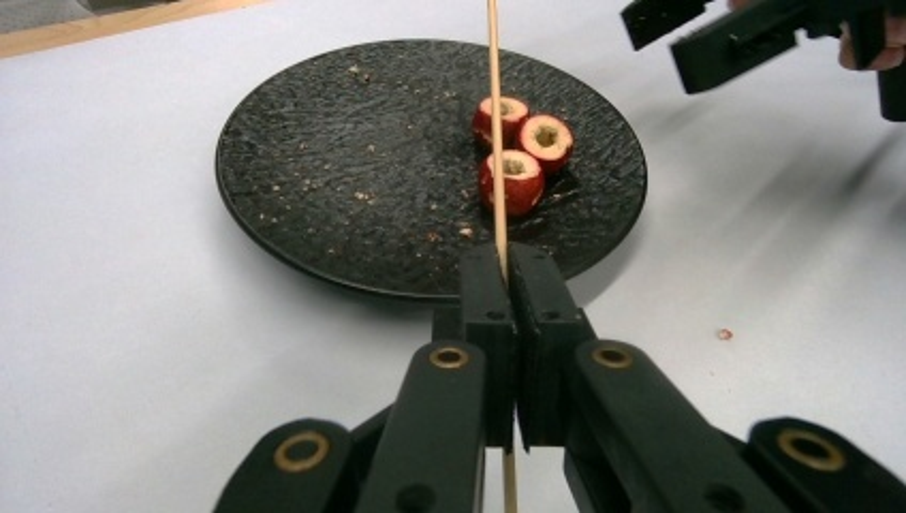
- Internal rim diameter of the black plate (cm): 19.1cm
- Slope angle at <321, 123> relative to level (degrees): 9 deg
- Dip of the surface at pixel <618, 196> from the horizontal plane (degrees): 17 deg
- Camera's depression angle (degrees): 49 deg
